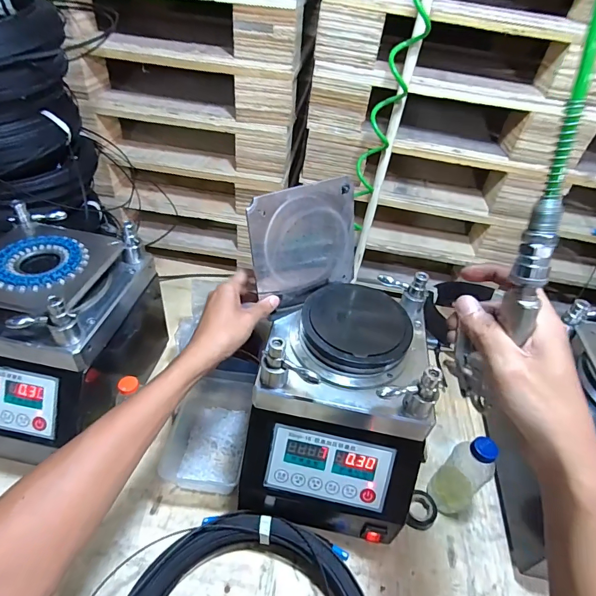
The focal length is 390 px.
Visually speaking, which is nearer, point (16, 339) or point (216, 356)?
point (216, 356)

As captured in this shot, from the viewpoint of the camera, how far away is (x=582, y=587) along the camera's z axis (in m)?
0.243

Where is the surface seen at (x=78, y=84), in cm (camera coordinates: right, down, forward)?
(-47.8, -46.4, 84.4)

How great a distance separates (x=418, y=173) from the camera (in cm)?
100.7

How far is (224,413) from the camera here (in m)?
0.681

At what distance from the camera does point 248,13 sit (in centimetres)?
74.5

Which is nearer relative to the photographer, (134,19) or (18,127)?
(18,127)

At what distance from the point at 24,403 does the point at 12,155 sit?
44.5 cm

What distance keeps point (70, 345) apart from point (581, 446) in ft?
1.697

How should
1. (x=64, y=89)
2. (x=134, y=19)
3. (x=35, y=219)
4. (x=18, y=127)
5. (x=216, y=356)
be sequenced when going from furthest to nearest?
(x=134, y=19) > (x=64, y=89) > (x=18, y=127) > (x=35, y=219) > (x=216, y=356)

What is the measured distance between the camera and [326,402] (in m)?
0.461

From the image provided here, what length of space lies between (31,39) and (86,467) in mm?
726

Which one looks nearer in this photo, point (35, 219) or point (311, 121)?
point (35, 219)

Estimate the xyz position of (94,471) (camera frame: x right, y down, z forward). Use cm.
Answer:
(-16.8, 14.3, 32.1)

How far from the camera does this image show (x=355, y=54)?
2.420 ft

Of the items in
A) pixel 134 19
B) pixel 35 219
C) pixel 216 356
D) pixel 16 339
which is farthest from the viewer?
pixel 134 19

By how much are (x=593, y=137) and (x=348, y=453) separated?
78.3 centimetres

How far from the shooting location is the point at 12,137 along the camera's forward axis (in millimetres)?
681

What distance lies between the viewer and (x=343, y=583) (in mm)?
476

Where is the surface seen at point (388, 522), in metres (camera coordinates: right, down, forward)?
(0.119, 0.296, 0.511)

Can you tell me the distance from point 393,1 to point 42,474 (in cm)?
85.4

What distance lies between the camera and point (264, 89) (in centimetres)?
81.8

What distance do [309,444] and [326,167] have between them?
24.62 inches
